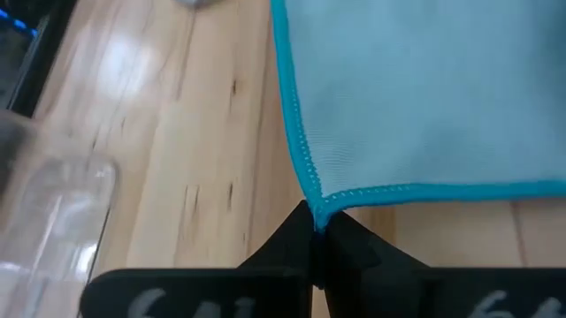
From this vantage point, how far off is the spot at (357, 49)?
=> 6.0 inches
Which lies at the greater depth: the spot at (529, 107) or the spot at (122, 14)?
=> The spot at (122, 14)
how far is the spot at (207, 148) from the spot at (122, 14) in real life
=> 9.4 inches
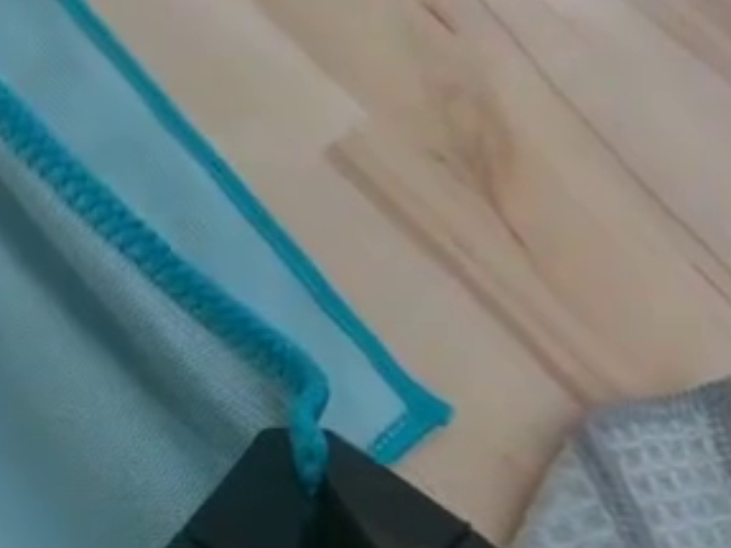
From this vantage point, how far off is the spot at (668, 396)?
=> 8.9 inches
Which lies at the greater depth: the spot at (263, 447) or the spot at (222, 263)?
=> The spot at (222, 263)
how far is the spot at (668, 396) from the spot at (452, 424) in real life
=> 2.4 inches
